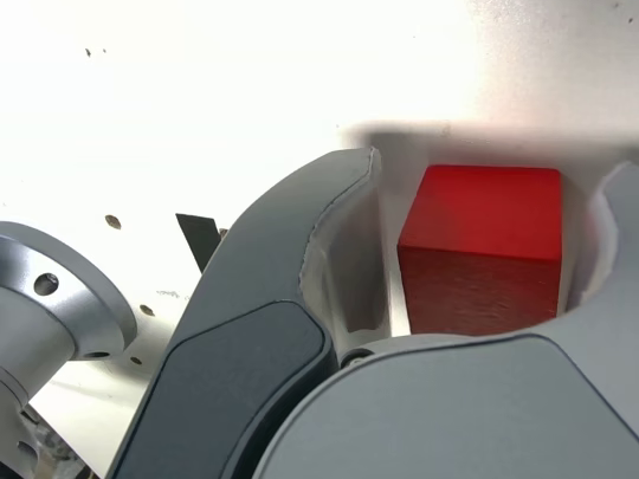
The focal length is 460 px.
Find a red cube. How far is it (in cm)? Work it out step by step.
Location: (479, 251)
Endpoints: (398, 248), (561, 253)
Size in pixels = √((561 - 398)² + (253 - 248)²) = 163 px
True size ≈ 4.0 cm
Depth = focal length × true size / size in pixels = 460 × 4.0 / 163 = 11.3 cm
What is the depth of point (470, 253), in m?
0.114
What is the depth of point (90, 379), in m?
0.352
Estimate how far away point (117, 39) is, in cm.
15.6
